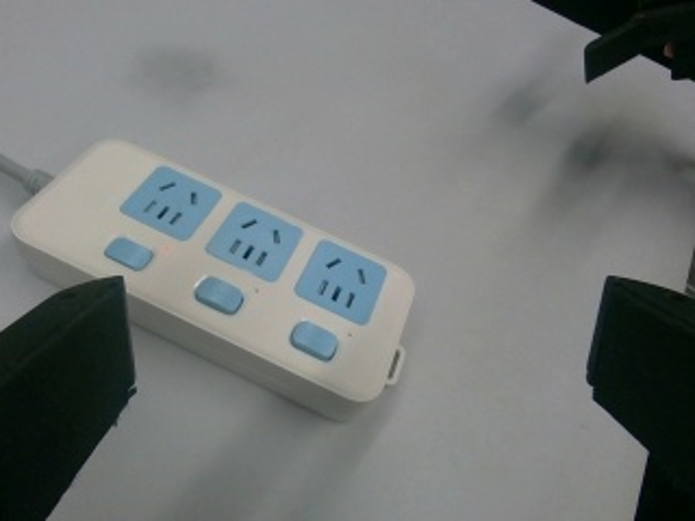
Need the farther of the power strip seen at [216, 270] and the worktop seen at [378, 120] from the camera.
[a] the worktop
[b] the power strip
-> a
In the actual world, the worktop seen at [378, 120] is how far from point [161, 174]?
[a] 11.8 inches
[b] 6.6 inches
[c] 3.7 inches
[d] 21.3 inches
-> b
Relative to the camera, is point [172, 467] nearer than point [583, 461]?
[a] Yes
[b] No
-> a
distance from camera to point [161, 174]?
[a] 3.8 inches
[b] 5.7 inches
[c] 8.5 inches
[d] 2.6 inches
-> c
